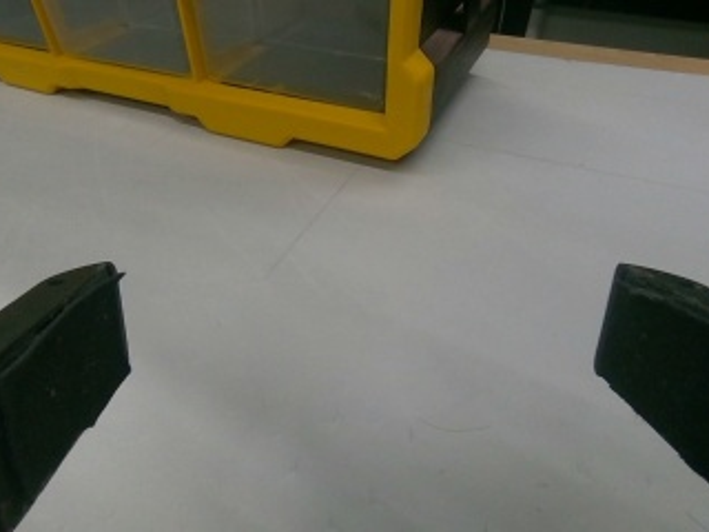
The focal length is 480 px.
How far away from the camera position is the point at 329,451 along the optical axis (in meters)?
0.145

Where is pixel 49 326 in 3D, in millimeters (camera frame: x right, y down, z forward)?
(-43, 9, 65)

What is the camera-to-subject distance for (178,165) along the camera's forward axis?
260mm

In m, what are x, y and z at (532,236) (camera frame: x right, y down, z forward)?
(0.078, -0.013, 0.218)

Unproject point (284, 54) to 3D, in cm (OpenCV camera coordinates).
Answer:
(-3.5, -10.6, 23.9)

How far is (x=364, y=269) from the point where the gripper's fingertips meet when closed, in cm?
8.9

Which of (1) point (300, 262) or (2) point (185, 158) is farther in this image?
(2) point (185, 158)

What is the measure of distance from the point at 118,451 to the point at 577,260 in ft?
0.611

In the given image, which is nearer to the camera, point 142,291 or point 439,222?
point 142,291

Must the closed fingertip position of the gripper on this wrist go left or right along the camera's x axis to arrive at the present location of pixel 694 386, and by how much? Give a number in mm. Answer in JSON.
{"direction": "right", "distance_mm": 51}

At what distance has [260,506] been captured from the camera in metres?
0.133

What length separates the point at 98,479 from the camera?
13.6 cm

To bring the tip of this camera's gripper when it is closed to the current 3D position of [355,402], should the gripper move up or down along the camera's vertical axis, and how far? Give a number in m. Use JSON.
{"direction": "down", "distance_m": 0.038}

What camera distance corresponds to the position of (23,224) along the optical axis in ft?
0.728

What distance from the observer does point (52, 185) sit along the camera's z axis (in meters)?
0.246

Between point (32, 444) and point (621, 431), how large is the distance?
157 mm

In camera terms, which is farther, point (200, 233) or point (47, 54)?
point (47, 54)

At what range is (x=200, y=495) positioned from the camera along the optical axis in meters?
0.134

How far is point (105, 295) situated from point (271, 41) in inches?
7.78

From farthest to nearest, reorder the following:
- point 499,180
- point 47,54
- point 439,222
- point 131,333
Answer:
1. point 47,54
2. point 499,180
3. point 439,222
4. point 131,333

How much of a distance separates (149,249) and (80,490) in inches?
4.17

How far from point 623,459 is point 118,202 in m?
0.235

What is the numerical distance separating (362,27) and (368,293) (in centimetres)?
11.9

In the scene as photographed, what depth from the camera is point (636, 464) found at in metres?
0.145

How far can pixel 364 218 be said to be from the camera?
22.6 centimetres

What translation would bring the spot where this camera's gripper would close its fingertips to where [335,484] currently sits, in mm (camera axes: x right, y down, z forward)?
(-6, 56, 25)

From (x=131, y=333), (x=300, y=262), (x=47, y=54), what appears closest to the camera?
(x=131, y=333)
